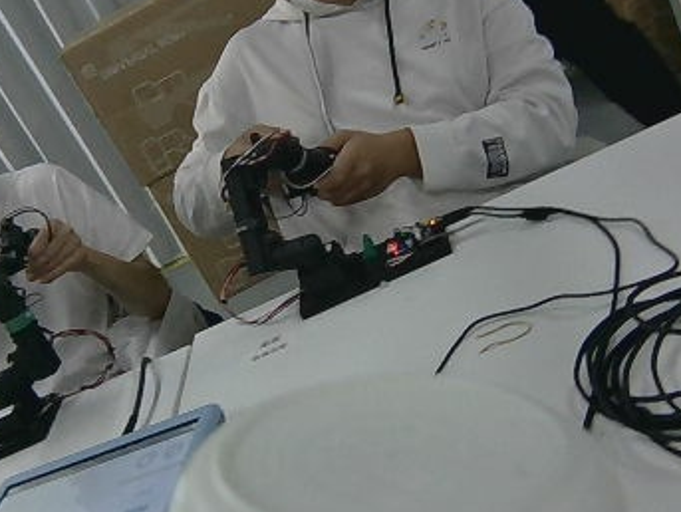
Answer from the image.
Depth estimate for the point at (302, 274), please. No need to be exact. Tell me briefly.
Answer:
Along the camera's viewing axis, the point at (302, 274) is 1124 mm out.
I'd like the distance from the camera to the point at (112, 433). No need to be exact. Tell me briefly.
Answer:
Measured from the camera, the point at (112, 433) is 1089 mm away.
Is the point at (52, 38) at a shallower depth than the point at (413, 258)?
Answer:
No.
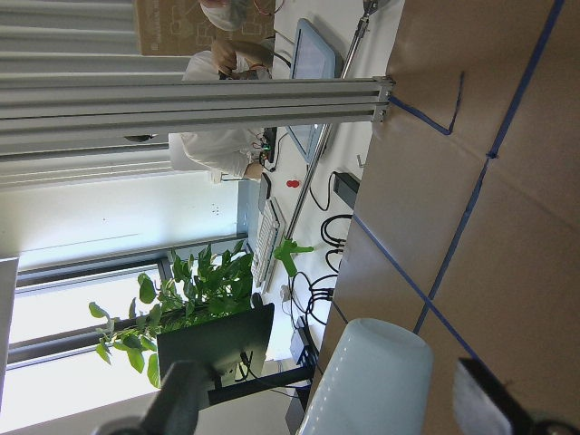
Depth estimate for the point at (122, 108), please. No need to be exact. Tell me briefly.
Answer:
Along the camera's viewing axis, the point at (122, 108) is 508 mm out.
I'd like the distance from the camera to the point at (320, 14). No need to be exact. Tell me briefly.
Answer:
Measured from the camera, the point at (320, 14) is 977 mm away.
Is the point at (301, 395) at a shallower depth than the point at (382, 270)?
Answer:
No.
